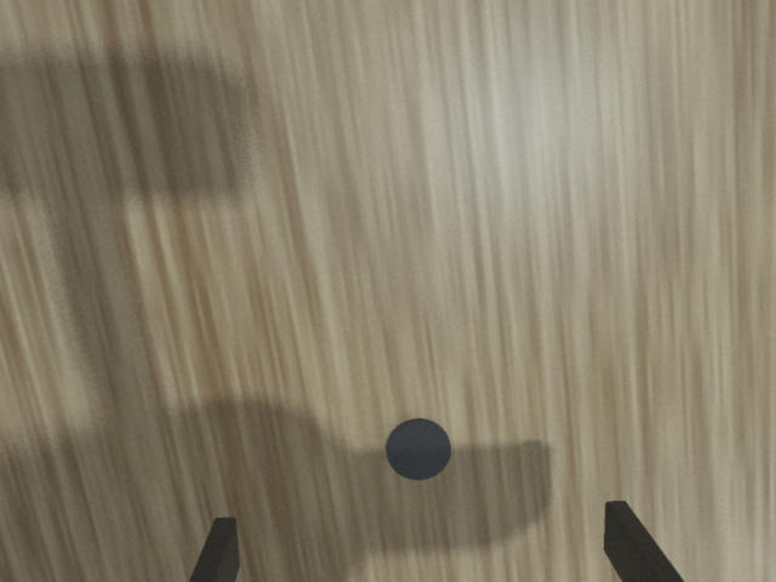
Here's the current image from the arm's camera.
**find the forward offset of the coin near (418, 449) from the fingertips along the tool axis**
~4.1 centimetres

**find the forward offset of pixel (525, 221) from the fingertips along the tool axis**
~4.2 centimetres

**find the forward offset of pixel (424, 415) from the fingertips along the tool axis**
~4.3 centimetres

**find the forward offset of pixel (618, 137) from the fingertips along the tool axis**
~4.1 centimetres

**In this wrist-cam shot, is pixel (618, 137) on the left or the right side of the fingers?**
Right

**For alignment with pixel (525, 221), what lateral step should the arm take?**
3.2 centimetres right

